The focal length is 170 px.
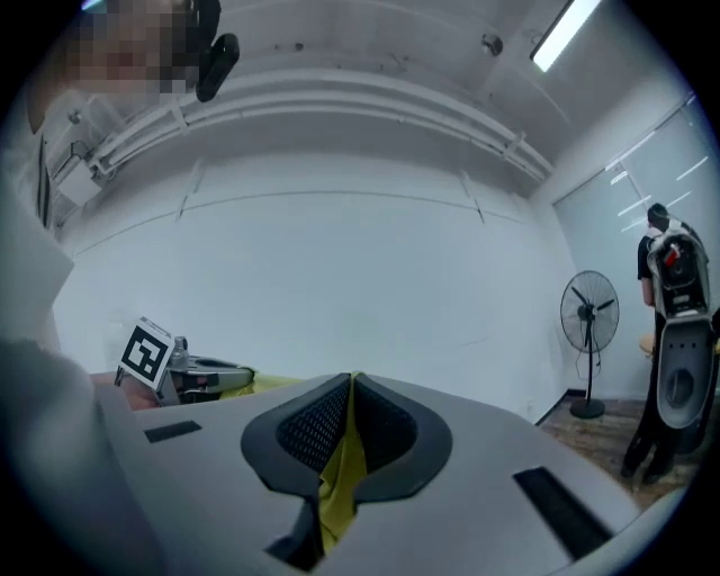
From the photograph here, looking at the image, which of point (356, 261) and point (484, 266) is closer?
point (356, 261)

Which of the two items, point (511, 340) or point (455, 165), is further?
point (455, 165)

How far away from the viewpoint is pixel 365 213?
3.404ft

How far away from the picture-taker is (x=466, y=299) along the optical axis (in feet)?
3.36

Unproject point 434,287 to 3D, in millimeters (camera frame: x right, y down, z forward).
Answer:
(464, 2, 1001)

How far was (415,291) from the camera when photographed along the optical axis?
970 millimetres

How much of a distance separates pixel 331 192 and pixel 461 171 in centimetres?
143.2

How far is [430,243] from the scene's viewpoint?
3.529 feet

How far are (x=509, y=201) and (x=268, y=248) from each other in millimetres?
2441

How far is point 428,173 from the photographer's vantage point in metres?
1.28

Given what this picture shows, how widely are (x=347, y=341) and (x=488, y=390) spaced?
3.408ft

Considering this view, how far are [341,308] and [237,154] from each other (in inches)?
58.42

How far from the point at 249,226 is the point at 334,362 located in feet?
2.97

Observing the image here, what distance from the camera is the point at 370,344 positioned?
85.2cm

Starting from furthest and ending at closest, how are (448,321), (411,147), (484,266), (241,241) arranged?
(411,147)
(484,266)
(448,321)
(241,241)

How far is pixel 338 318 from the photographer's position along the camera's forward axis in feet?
2.80

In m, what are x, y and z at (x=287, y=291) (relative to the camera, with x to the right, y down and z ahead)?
(-0.370, 0.025, 0.834)

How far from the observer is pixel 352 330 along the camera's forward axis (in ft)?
2.81

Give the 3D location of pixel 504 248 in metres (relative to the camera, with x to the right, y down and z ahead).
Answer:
(1.295, -0.350, 1.233)

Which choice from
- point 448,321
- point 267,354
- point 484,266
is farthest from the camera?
point 484,266

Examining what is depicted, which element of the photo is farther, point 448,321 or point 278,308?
point 448,321

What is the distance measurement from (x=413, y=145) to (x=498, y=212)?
109.4 centimetres

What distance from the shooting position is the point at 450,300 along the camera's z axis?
1.00 m
